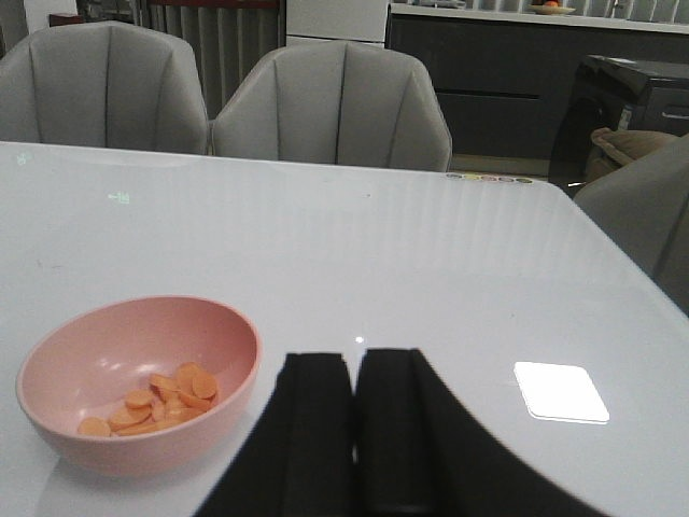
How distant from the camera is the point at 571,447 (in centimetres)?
35.0

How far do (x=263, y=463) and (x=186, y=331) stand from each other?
0.318 metres

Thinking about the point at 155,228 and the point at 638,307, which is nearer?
the point at 638,307

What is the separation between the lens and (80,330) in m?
0.342

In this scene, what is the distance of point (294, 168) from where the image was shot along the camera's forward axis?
848 mm

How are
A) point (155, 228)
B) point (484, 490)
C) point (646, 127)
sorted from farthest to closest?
point (646, 127), point (155, 228), point (484, 490)

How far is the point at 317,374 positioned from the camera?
0.106 m

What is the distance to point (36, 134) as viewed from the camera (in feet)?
3.636

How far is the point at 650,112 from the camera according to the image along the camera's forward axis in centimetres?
157.9

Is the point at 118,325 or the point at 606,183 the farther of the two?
the point at 606,183

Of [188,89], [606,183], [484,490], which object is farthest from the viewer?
[188,89]

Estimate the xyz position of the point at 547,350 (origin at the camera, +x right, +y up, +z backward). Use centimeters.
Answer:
(17.2, -8.7, -44.7)

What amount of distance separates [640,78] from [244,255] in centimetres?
154.0

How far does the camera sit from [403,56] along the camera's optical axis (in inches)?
43.66

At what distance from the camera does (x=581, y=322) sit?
49.1 cm

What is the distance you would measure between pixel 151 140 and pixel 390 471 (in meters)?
1.147

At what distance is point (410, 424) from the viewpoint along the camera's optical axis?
0.093m

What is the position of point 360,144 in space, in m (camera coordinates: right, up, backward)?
(0.040, 0.215, -1.126)

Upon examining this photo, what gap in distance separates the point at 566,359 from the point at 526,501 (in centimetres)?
40.8

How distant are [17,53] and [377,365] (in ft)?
4.093

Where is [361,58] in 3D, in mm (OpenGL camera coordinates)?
(41, 394, -1119)

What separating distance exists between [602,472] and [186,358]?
0.283 m

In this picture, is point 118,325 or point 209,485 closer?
point 209,485
